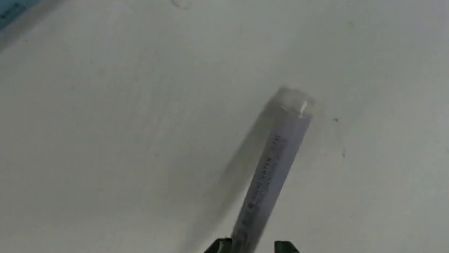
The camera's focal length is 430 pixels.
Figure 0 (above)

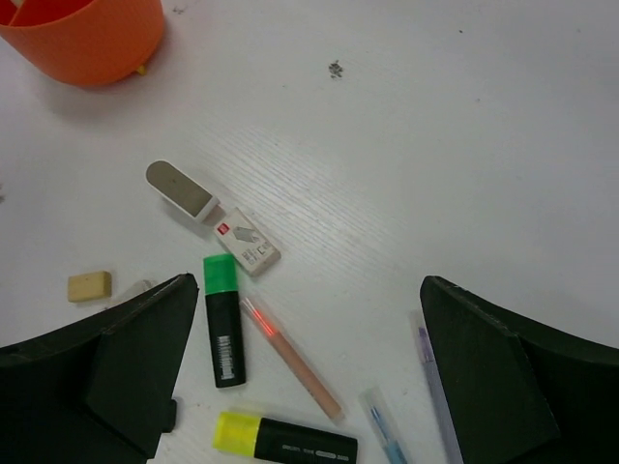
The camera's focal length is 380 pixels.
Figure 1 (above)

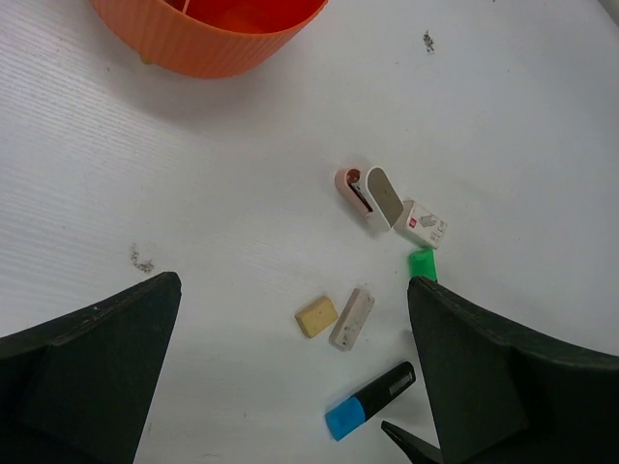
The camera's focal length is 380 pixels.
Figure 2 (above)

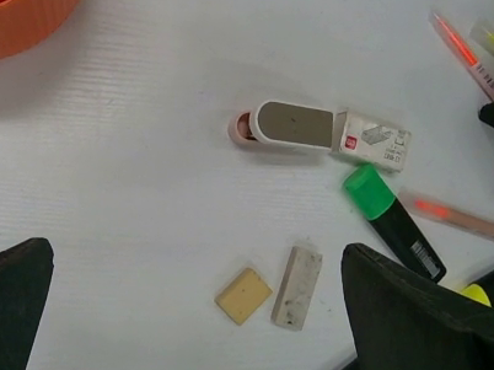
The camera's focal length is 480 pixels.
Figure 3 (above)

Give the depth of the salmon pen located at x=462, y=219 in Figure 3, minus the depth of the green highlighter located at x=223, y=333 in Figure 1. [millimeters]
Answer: 66 millimetres
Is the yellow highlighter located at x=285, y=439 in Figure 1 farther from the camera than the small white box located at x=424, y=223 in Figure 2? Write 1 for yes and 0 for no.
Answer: 0
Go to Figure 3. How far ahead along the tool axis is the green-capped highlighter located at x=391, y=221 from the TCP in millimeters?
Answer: approx. 120 millimetres
